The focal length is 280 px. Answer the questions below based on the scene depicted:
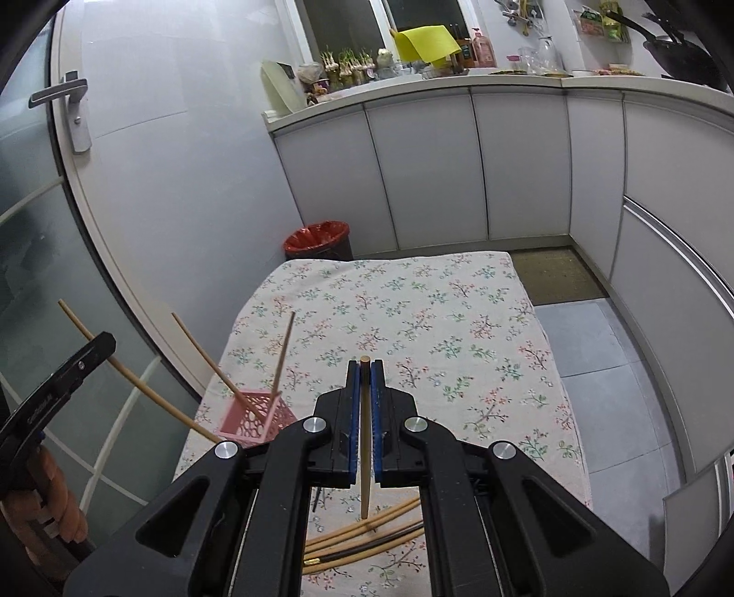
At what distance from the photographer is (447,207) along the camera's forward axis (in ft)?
3.488

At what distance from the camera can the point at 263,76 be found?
0.880 metres

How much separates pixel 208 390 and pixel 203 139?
691mm

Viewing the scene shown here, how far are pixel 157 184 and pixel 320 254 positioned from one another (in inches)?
23.10

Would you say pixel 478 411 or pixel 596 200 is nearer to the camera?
pixel 478 411

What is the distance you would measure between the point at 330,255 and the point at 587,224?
99.8 centimetres

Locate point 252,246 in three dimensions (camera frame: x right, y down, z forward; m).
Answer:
(-0.381, -0.176, 0.873)

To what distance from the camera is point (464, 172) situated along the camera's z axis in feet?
3.143

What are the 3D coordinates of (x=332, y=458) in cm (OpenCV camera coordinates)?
(-1.0, 4.4, 7.0)

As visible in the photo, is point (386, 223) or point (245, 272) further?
point (386, 223)

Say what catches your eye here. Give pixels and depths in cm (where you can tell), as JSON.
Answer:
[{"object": "red bin", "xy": [317, 239]}, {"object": "glass door", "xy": [55, 276]}, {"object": "table", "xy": [459, 322], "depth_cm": 47.6}, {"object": "loose chopsticks", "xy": [358, 537], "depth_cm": 23.6}, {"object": "pink basket", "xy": [257, 418], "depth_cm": 35.5}, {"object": "white cabinets", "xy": [523, 175], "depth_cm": 90.7}]

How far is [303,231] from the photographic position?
1.123 m

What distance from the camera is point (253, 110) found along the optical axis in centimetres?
84.9

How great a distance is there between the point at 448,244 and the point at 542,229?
43.7 cm

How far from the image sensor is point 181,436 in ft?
1.349

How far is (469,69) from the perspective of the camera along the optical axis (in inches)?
38.24

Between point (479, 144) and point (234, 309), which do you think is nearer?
point (234, 309)

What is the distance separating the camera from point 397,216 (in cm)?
112.7
